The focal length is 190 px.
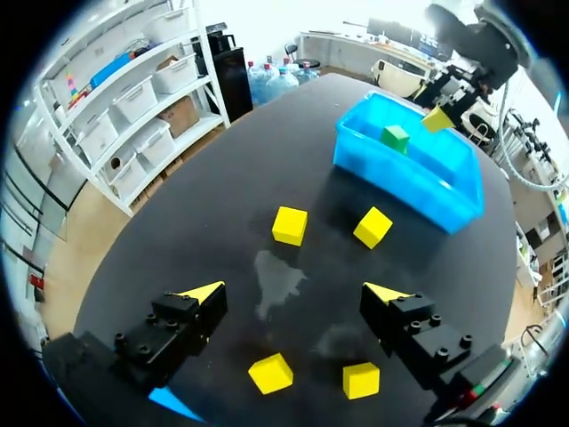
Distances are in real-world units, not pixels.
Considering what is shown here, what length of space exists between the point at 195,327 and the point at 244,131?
33.4cm

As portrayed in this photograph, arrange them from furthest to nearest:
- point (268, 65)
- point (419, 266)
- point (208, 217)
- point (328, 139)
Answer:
point (268, 65), point (328, 139), point (208, 217), point (419, 266)

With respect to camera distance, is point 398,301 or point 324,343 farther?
point 324,343

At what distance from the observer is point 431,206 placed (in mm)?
202

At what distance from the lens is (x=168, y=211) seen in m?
0.241

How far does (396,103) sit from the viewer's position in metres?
0.252

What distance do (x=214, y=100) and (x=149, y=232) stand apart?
1442 millimetres

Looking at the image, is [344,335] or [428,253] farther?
[428,253]

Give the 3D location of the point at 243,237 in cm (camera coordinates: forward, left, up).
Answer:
(22.0, 6.0, -2.4)

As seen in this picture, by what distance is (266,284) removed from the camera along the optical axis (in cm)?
19.3

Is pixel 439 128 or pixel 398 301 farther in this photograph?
pixel 439 128

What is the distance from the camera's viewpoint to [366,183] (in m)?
0.254

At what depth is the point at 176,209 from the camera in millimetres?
242

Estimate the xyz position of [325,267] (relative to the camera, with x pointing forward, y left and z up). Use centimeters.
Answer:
(20.1, -3.6, -5.5)

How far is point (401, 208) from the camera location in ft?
0.763

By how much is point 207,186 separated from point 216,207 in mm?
45

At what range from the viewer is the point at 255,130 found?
31.8 cm

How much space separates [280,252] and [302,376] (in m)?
0.146

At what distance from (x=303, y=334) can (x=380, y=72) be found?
5.830 ft

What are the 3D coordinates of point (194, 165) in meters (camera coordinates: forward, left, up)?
(0.282, 0.170, 0.088)

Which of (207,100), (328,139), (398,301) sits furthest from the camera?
(207,100)

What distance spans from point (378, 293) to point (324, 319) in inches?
4.29

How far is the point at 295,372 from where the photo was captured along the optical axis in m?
0.146
